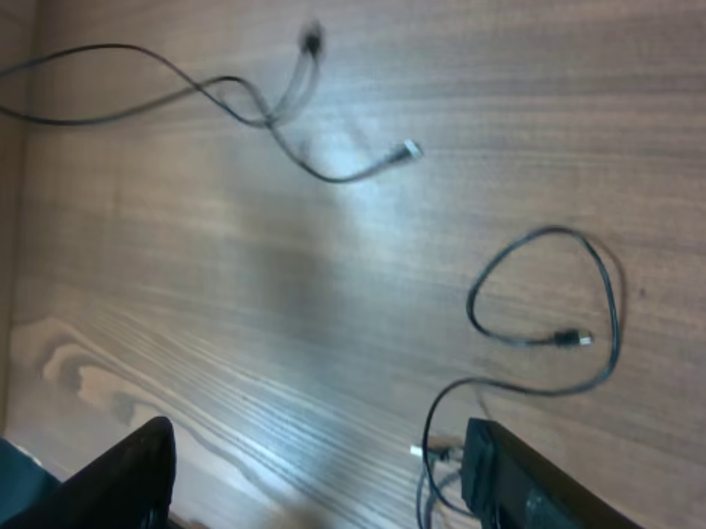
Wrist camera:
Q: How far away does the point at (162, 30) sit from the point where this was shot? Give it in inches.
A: 22.6 inches
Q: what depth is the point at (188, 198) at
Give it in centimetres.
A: 55.5 centimetres
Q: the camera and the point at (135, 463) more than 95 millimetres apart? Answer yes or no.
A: no
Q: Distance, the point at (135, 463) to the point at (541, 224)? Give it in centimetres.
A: 34.9 centimetres
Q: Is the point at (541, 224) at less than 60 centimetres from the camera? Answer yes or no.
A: yes
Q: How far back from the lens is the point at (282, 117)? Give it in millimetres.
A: 487 millimetres
